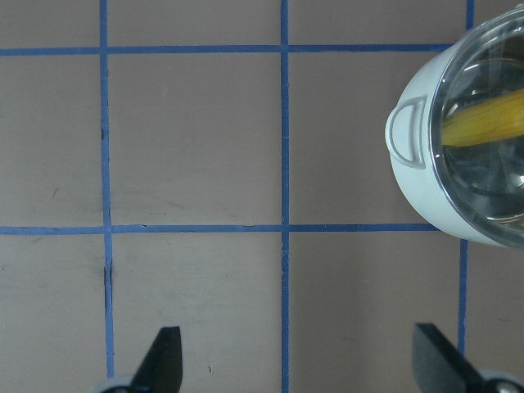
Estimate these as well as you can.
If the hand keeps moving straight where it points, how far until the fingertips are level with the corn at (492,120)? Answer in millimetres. 266 mm
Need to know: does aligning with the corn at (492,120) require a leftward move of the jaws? no
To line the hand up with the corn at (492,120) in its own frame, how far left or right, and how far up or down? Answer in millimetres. right 238 mm / up 115 mm
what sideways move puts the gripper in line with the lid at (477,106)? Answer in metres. right 0.228 m
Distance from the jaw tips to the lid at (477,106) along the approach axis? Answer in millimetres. 280 mm
